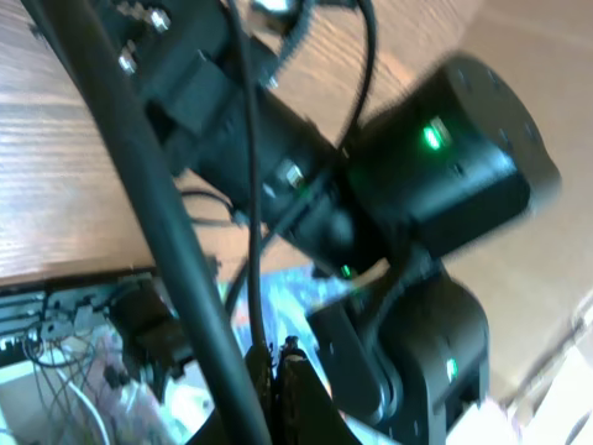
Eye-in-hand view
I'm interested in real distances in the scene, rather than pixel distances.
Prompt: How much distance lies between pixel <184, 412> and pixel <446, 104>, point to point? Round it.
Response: 13 inches.

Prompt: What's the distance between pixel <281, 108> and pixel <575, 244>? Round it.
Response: 27 inches.

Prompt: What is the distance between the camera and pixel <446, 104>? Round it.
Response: 6 inches.

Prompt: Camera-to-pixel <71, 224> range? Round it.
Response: 16 inches.

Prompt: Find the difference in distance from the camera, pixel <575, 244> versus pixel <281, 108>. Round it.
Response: 19 inches.

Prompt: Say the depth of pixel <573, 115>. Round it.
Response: 27 inches.

